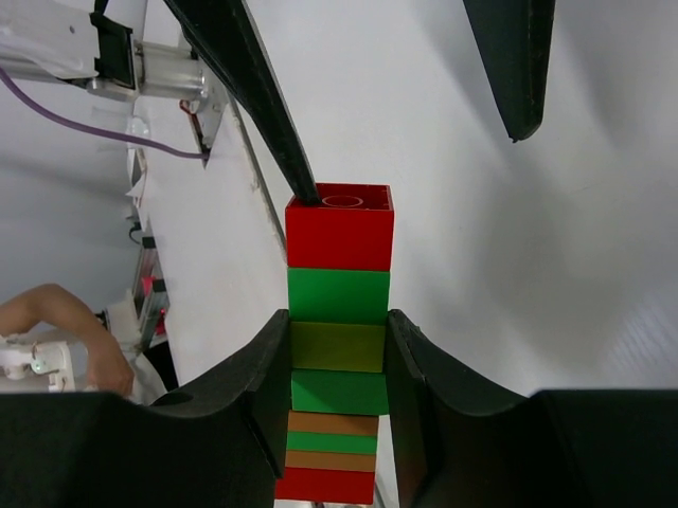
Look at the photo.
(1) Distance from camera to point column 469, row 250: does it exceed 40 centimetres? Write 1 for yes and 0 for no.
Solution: 0
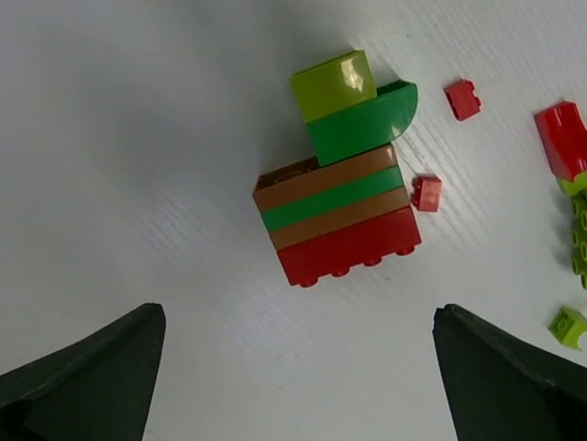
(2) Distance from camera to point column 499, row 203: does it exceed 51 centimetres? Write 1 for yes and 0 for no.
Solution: 0
